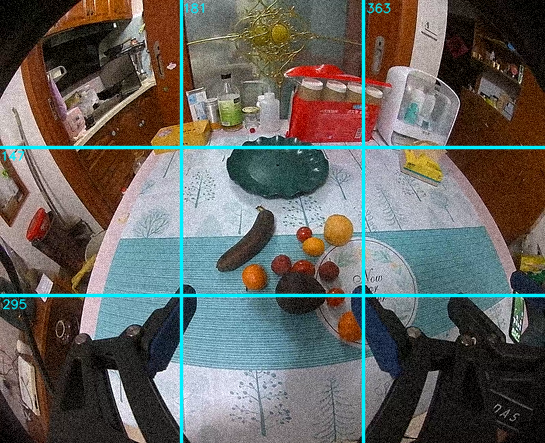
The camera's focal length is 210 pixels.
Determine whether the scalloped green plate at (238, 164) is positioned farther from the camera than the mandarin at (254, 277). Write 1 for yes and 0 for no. 1
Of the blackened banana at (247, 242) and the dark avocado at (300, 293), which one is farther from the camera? the blackened banana
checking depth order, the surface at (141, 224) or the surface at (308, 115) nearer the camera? the surface at (141, 224)
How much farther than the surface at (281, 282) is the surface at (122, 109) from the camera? 841 mm
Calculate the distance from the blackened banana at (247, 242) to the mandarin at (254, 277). 62 mm
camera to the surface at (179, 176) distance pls 482 mm
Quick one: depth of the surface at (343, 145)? 564 mm
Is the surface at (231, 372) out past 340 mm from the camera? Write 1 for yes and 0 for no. 0
